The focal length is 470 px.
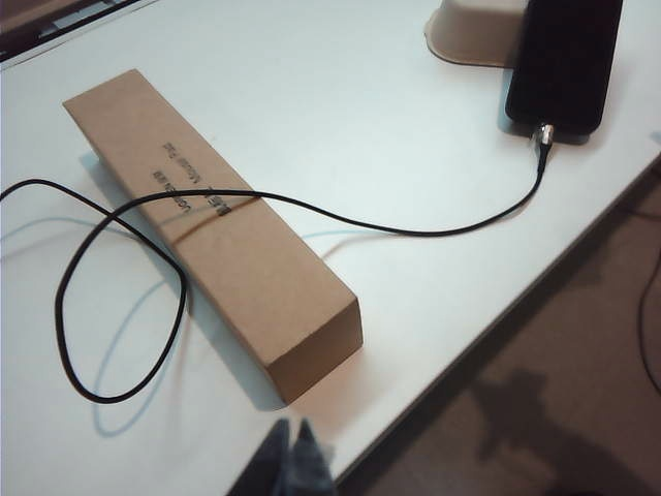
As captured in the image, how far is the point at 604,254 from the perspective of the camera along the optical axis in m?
1.20

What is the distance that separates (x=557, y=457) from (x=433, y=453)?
0.804ft

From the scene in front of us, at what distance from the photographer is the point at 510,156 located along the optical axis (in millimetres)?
416

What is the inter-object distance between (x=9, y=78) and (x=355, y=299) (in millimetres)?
496

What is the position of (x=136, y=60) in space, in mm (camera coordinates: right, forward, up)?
(-224, 522, 209)

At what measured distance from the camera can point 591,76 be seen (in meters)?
0.41

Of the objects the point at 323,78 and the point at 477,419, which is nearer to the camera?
the point at 323,78

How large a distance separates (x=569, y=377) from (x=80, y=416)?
1.00m

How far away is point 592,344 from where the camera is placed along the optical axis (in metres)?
1.07

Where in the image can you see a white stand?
(480, 31)

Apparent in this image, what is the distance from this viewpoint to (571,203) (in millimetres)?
385

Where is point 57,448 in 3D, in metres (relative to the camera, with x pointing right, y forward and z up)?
(-0.177, 0.296, -0.126)

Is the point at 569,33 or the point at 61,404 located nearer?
the point at 61,404

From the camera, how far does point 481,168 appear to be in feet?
1.34

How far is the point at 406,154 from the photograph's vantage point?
1.390ft

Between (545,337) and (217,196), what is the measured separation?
0.97 m

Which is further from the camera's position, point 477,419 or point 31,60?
point 477,419

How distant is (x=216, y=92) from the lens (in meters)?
0.48
